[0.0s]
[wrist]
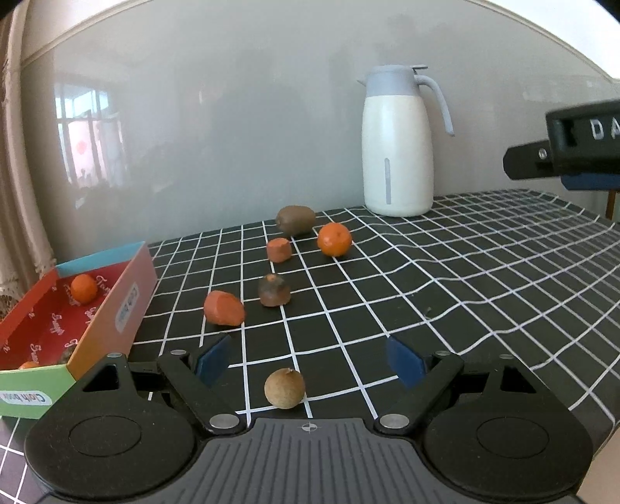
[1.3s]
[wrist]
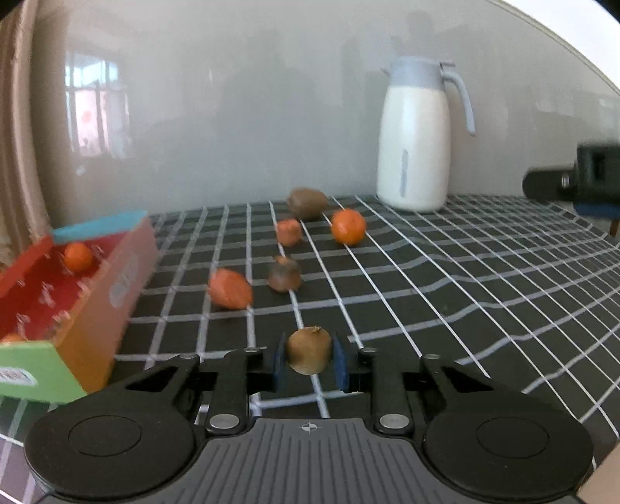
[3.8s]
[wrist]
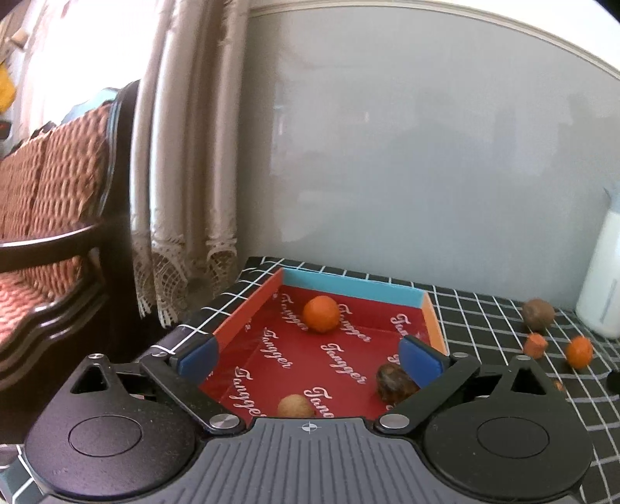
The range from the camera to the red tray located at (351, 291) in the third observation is 0.32 metres.
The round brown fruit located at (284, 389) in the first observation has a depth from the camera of 0.17 metres.
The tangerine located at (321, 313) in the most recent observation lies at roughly 0.30 metres from the camera.
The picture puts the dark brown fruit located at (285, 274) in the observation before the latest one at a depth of 0.26 metres.
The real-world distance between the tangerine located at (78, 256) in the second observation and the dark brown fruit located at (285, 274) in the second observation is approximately 0.26 metres.
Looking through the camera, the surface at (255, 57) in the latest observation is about 0.47 metres away.
